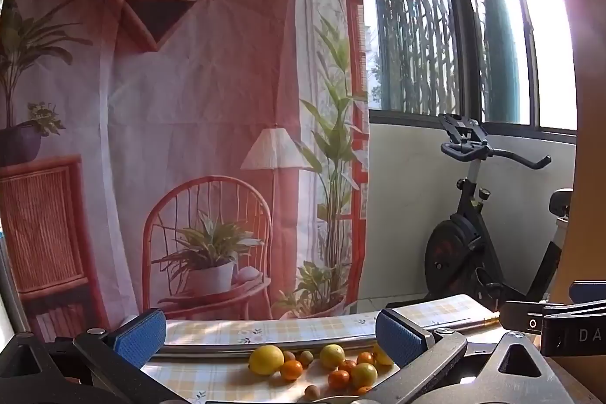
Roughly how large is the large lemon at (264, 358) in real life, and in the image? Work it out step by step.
True span ≈ 5.2 cm
Edges: (255, 349), (276, 370)
Span in the image = √((276 − 255)² + (370 − 349)²) = 30 px
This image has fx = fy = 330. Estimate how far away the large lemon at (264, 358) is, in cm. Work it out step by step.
Depth = focal length × true span / span in the image = 330 × 5.2 / 30 = 57.2 cm
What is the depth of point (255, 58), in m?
0.830
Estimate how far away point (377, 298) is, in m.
1.768
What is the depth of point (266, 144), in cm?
91.9
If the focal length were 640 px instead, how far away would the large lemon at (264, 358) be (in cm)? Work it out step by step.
Depth = focal length × true span / span in the image = 640 × 5.2 / 30 = 110.9 cm
